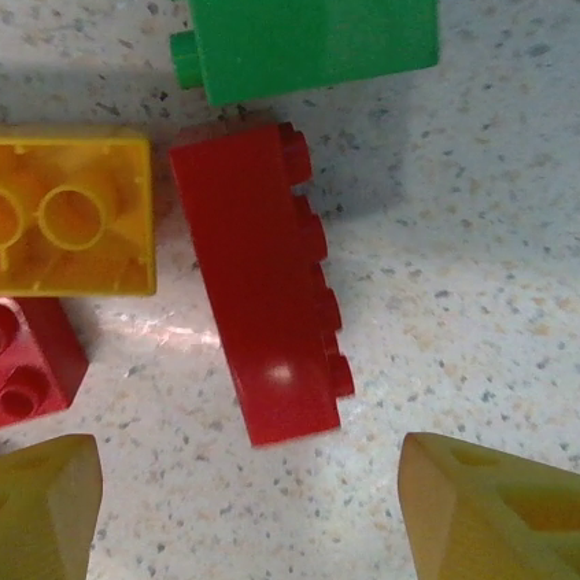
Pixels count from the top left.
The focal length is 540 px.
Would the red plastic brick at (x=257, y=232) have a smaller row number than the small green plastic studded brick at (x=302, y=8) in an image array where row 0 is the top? No
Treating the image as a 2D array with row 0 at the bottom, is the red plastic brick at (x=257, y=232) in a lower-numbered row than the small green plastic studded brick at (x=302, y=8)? Yes
